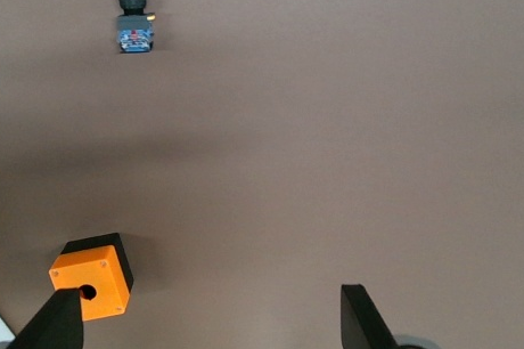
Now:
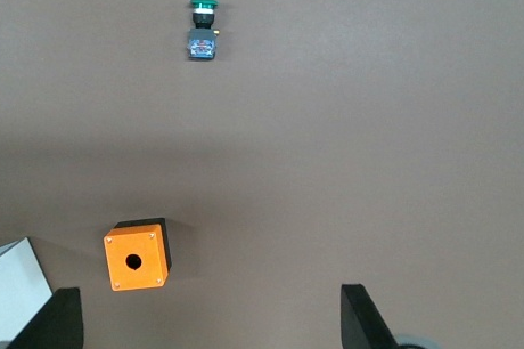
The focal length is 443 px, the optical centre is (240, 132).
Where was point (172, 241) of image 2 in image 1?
[131, 256]
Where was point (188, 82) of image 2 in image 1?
[125, 79]
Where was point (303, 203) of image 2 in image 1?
[273, 202]
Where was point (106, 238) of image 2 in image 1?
[52, 271]
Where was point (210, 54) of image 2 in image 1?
[145, 46]
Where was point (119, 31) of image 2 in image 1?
[29, 23]
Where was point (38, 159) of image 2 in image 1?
out of view
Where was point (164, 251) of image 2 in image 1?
[122, 272]
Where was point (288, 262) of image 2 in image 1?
[262, 264]
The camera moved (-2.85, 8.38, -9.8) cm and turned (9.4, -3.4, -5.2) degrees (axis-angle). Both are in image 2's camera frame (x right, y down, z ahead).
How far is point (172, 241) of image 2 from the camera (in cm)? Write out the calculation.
Same point in image 1: (131, 256)
Lens distortion: small
With the camera's turn undone = (131, 256) rotated by (-9.4, 3.4, 5.2) degrees = (138, 326)
Shift in y = 326 - 241 = 85 px
Pixels from centre = 326 - 132 = 194 px
Depth = (focal length · move down - pixels from centre · move ahead) / shift = (443 · 8.38 - 194 · (-9.8)) / 85 = (3712.34 - (-1901.2)) / 85 = 5613.54 / 85 = 66.0 cm
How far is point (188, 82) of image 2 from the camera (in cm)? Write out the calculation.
Same point in image 1: (125, 79)
Lens distortion: small
With the camera's turn undone = (125, 79) rotated by (-9.4, 3.4, 5.2) degrees = (155, 143)
Shift in y = 143 - 82 = 61 px
Pixels from centre = 143 - 132 = 11 px
Depth = (focal length · move down - pixels from centre · move ahead) / shift = (443 · 8.38 - 11 · (-9.8)) / 61 = (3712.34 - (-107.8)) / 61 = 3820.14 / 61 = 62.6 cm
